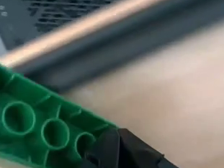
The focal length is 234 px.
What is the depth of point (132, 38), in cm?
11.1
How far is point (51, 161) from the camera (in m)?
0.10
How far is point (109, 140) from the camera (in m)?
0.09
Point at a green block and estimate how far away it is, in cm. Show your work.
Pixel: (29, 129)
Edges: (18, 164), (54, 92)
Apparent span = sqrt((54 - 18)**2 + (164 - 92)**2) = 80 px
Physical span ~ 3.2 cm
Distance from the camera = focal length * physical span / apparent span = 234 * 3.2 / 80 = 9.4 cm
